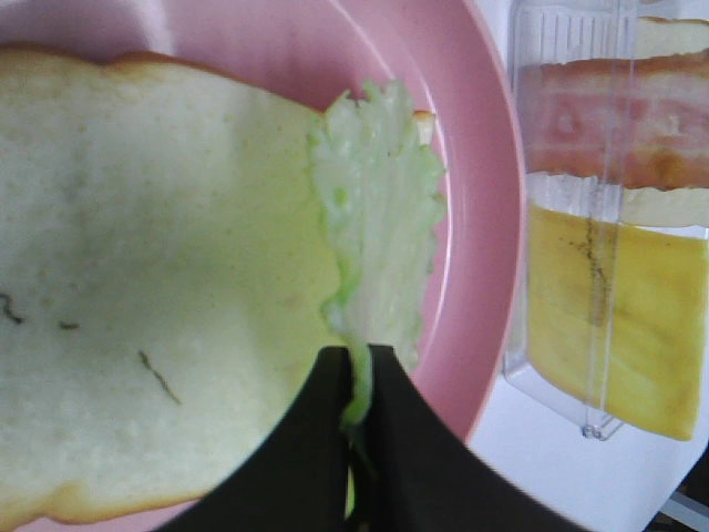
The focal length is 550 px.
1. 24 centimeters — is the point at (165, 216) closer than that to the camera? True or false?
true
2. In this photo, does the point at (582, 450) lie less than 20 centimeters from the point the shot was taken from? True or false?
false
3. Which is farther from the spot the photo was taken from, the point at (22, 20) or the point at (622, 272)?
the point at (622, 272)
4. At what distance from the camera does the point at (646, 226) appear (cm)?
about 30.4 centimeters
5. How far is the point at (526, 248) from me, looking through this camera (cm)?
about 24.4 centimeters
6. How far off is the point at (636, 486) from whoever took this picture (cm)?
about 45.0 centimeters
